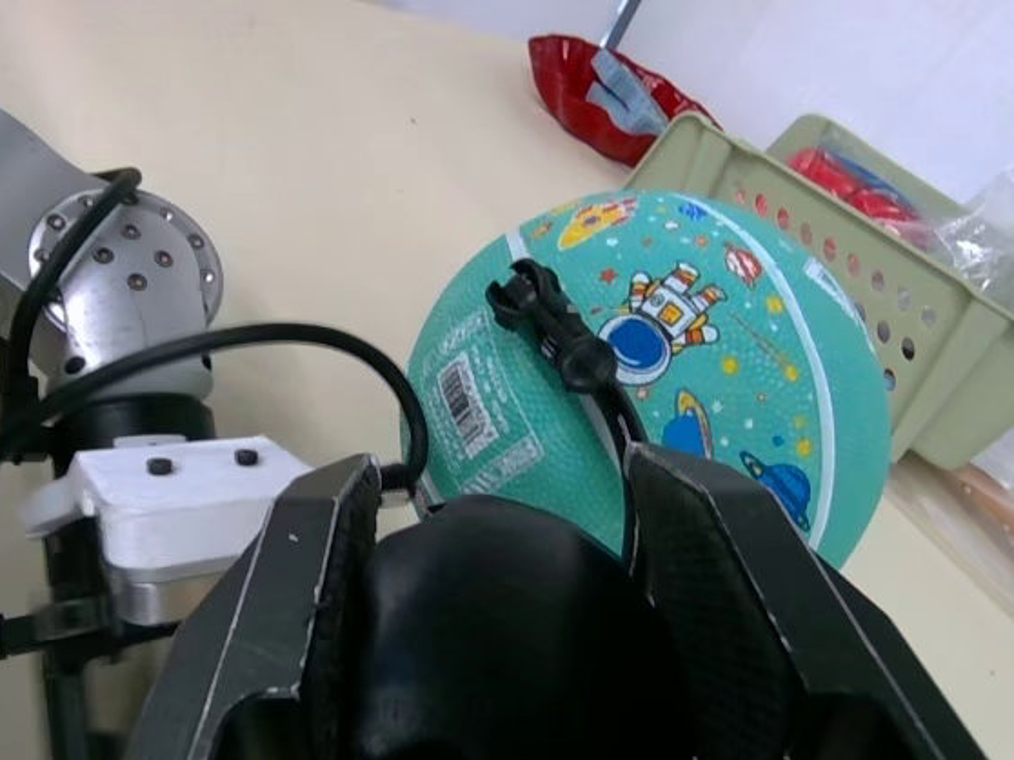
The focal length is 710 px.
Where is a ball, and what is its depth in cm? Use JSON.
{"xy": [749, 371], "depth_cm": 17.7}
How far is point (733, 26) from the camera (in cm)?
81.2
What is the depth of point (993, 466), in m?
0.473
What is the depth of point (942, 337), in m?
0.432
